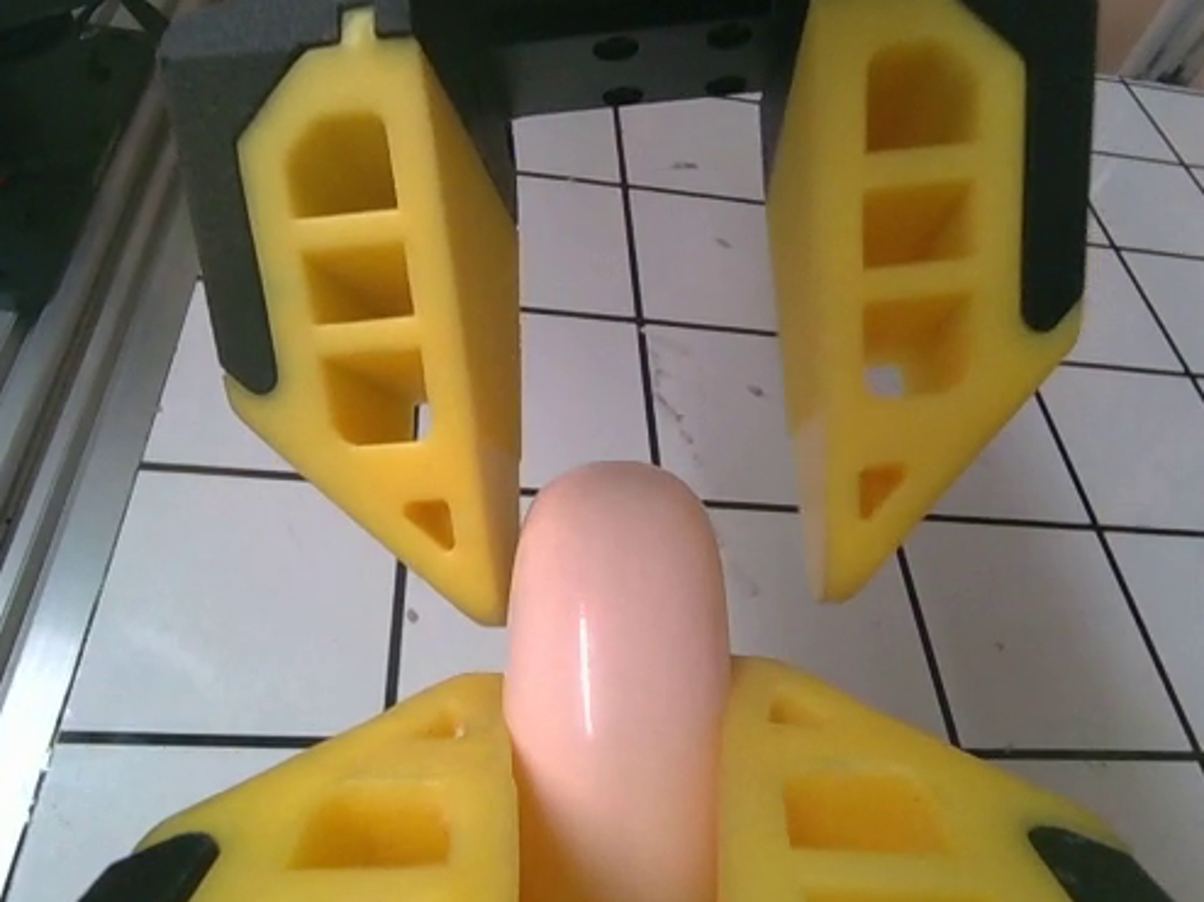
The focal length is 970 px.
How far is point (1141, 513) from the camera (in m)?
0.43
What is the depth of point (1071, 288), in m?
0.09
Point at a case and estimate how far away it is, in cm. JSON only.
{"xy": [615, 683], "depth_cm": 7.9}
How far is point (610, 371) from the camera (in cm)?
42.8
